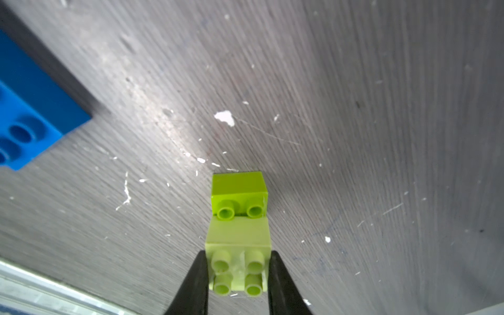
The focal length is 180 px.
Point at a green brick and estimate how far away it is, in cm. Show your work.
Location: (239, 189)
Opposite edges: (211, 197), (267, 194)
Size in the image = √((267 - 211)² + (197 - 194)²) = 56 px
Actual size ≈ 3.0 cm
Depth = focal length × actual size / size in the image = 180 × 3.0 / 56 = 9.6 cm
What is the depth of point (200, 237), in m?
0.137
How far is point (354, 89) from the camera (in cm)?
9.1
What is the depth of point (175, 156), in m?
0.100
